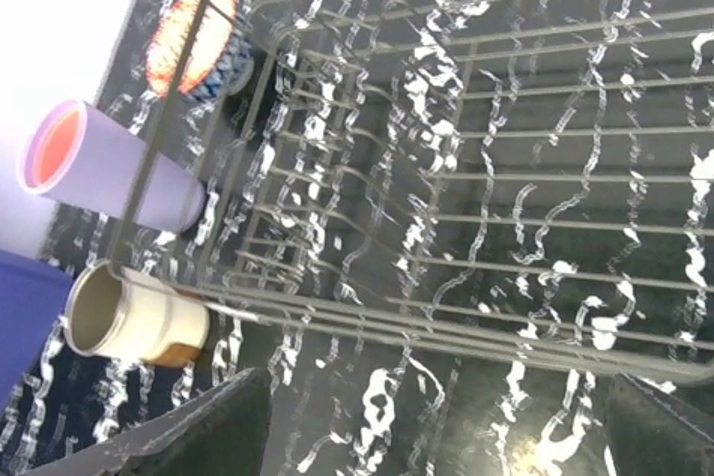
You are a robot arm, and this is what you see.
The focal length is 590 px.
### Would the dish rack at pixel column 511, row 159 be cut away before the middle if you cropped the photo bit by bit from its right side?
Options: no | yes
yes

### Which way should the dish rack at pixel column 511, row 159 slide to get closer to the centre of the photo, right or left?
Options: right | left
left

